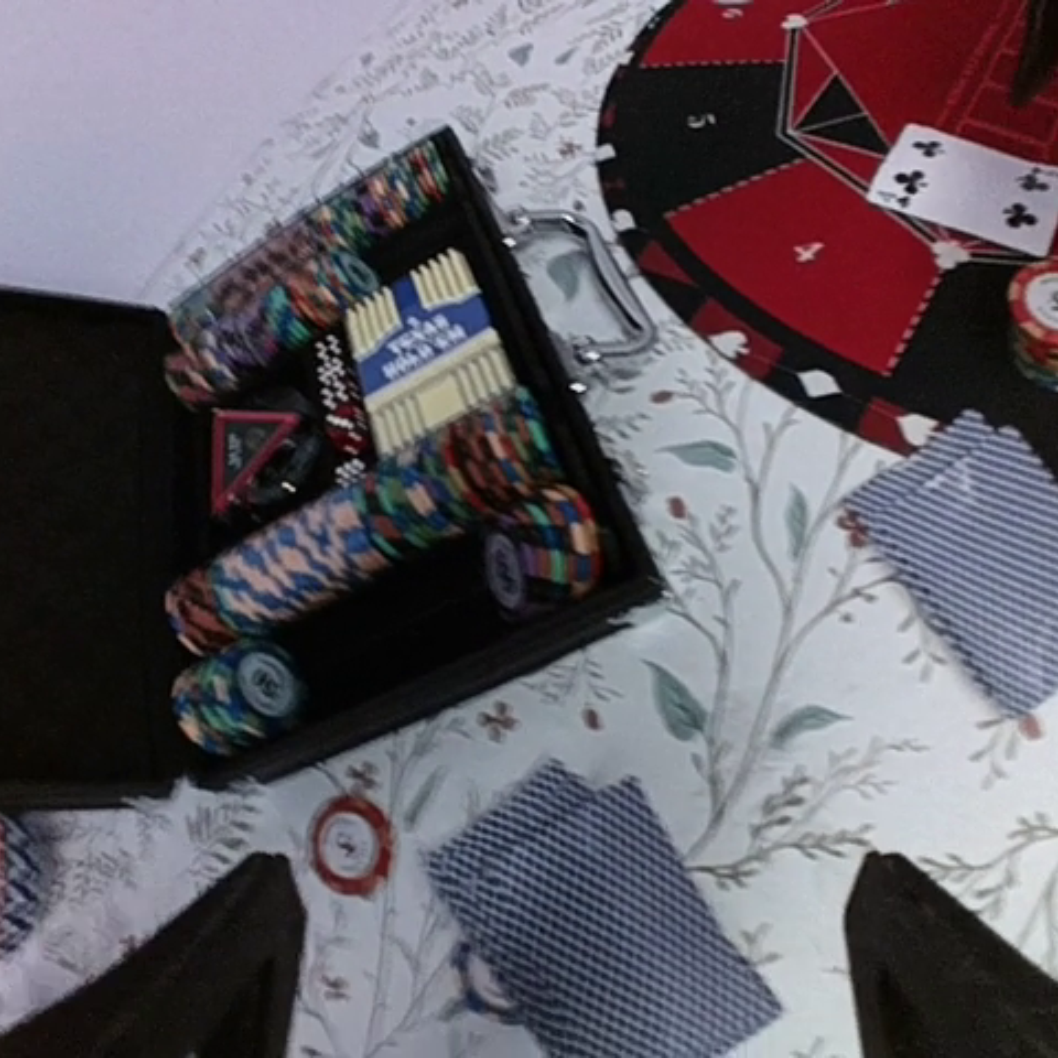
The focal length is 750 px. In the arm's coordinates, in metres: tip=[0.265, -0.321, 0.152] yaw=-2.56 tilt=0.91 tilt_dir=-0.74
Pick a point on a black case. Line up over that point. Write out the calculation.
Black case: at (40, 490)
Going straight down, the gripper lands at: (715, 862)
Error right in the picture ~ -0.296 m
Error up in the picture ~ 0.148 m
Picture right, in the arm's axes = (cos(yaw), sin(yaw)) = (cos(-2.56), sin(-2.56)) = (-0.836, -0.549)
Picture up, in the arm's axes = (-sin(yaw), cos(yaw)) = (0.549, -0.836)
Move = error right * picture right + error up * picture up = -0.296 * (-0.836, -0.549) + 0.148 * (0.549, -0.836) = (0.329, 0.039) m
Target = tip + move = (0.265, -0.321) + (0.329, 0.039) = (0.594, -0.282) m
Distance to move = sqrt(0.329**2 + 0.039**2) = 0.331 m
Lined up before moving (within 0.02 m)? 0.331 >= 0.02, so no
